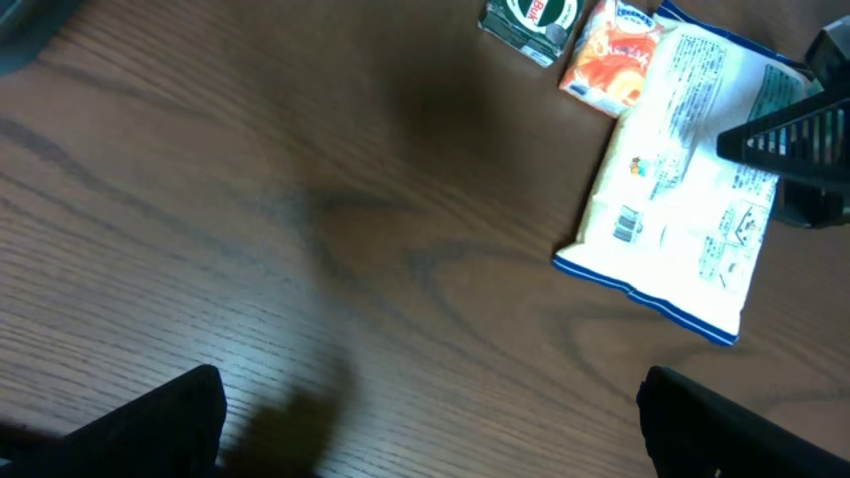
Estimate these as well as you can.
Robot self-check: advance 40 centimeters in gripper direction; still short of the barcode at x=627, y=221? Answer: No.
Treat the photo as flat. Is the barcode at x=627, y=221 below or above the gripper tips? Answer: Above.
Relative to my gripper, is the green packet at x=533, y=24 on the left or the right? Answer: Right.
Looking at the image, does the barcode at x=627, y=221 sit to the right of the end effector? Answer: Yes.
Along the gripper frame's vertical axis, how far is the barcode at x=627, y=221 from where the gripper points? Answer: Down: 0.046 meters.
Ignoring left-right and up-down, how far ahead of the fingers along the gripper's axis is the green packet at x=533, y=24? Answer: 0.255 meters.
